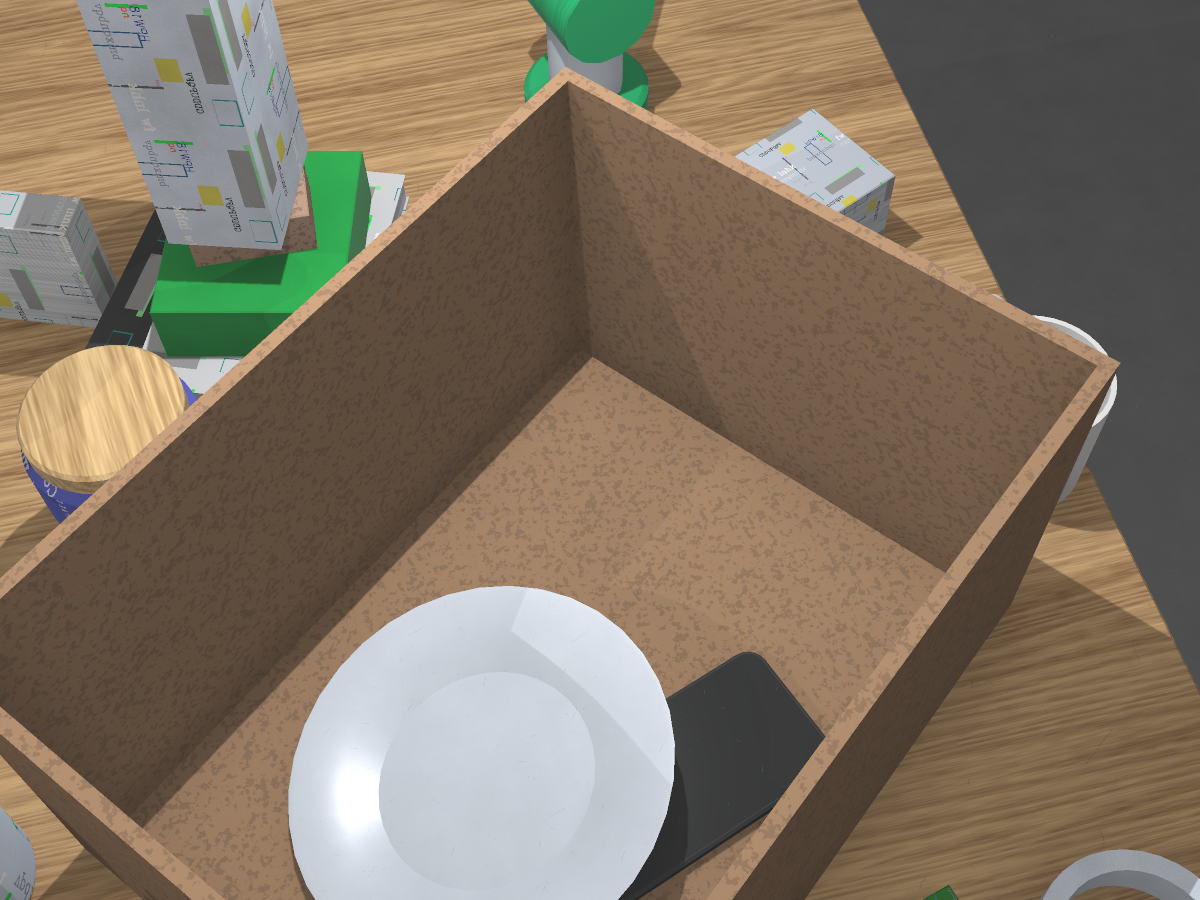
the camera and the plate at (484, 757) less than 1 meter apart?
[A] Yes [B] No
A
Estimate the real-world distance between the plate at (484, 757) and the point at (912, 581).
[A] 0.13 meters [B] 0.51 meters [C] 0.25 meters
C
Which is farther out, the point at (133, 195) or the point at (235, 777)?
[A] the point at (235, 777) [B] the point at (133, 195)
B
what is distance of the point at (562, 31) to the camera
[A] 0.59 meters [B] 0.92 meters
B
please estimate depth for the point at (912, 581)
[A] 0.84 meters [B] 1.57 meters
A
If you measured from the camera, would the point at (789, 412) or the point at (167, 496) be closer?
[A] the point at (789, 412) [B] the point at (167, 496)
B
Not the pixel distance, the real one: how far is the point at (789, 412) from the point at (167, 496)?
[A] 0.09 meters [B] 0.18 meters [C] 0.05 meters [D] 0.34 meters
D
